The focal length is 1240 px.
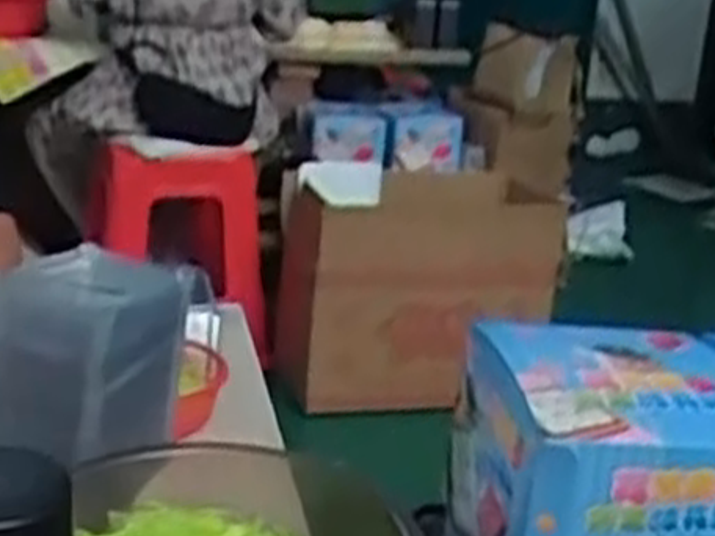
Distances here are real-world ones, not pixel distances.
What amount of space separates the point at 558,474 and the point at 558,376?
0.268ft

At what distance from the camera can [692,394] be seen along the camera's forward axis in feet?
2.434

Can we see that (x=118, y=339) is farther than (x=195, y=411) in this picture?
No

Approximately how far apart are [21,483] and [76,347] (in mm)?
229

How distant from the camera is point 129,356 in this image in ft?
2.553

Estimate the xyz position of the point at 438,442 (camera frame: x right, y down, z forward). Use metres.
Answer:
(0.186, 0.406, 2.915)

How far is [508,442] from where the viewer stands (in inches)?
28.26

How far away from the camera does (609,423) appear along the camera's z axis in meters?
0.697

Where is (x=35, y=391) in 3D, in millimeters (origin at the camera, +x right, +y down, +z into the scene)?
(-199, 76, 755)

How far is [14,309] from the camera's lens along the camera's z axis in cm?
75.9

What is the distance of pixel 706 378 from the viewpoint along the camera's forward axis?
76.5 centimetres

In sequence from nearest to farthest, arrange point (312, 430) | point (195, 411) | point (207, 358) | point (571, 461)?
point (571, 461) → point (195, 411) → point (207, 358) → point (312, 430)

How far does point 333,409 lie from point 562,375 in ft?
7.362

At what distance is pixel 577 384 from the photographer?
2.408 feet

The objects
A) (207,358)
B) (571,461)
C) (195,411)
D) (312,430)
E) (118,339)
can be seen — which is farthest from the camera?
(312,430)

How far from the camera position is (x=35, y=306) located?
2.531 ft

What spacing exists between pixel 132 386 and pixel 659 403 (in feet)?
1.080

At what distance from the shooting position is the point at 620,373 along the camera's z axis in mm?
757

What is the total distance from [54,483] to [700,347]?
1.514 feet

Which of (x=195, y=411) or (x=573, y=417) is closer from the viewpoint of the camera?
(x=573, y=417)

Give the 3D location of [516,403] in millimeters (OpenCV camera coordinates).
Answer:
(91, 78, 721)

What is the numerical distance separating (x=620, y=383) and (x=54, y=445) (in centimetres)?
34.7

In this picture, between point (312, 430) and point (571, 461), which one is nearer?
point (571, 461)
